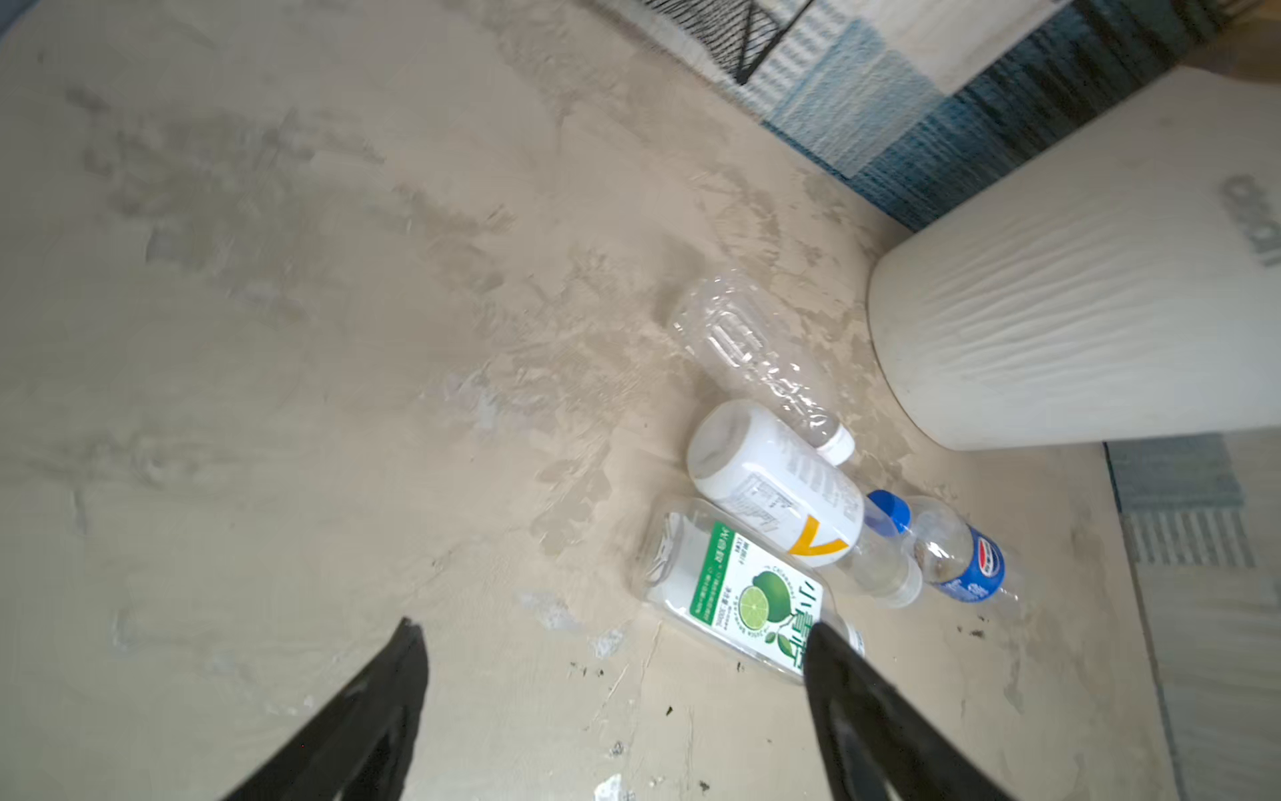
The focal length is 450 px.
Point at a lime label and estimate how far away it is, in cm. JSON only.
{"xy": [758, 602], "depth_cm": 26.9}
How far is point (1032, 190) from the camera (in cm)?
33.5
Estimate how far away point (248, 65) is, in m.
0.261
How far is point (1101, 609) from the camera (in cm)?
50.7
